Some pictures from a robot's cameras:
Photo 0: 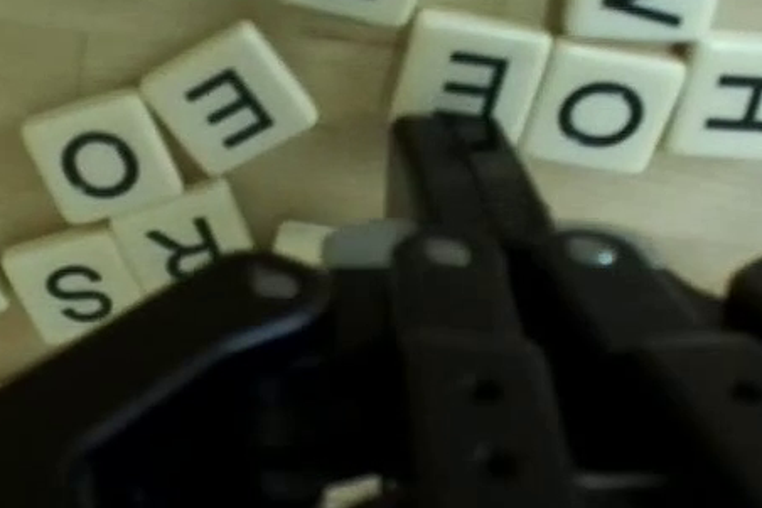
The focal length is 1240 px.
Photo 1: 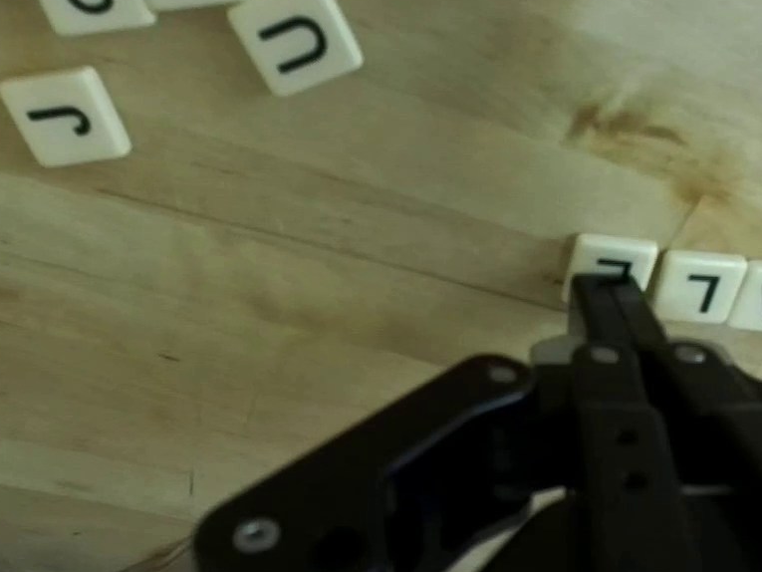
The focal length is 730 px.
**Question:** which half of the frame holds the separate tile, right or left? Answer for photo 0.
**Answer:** Left.

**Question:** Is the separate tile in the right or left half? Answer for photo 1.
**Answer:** Left.

